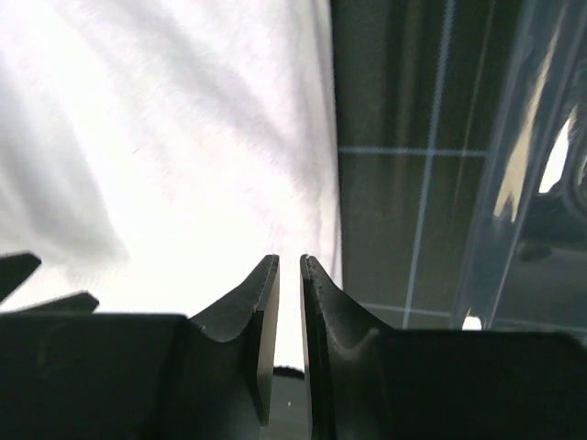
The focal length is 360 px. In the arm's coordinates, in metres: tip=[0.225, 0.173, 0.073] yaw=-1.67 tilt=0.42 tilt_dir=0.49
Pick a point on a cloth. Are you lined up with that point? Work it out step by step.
Cloth: pixel (168, 137)
Where the gripper would land: (314, 202)
Offset right in the picture ≈ -0.080 m
Offset up in the picture ≈ 0.030 m
Picture right, in the arm's axes = (cos(yaw), sin(yaw)) = (cos(-1.67), sin(-1.67)) = (-0.099, -0.995)
Picture up, in the arm's axes = (-sin(yaw), cos(yaw)) = (0.995, -0.099)
Move = offset right × picture right + offset up × picture up = -0.080 × (-0.099, -0.995) + 0.030 × (0.995, -0.099) = (0.038, 0.077) m
Target = tip + move = (0.225, 0.173) + (0.038, 0.077) = (0.263, 0.250) m
Length of the move = √(0.038² + 0.077²) = 0.086 m
Lined up (within 0.02 m)? 0.086 ≥ 0.02, so no
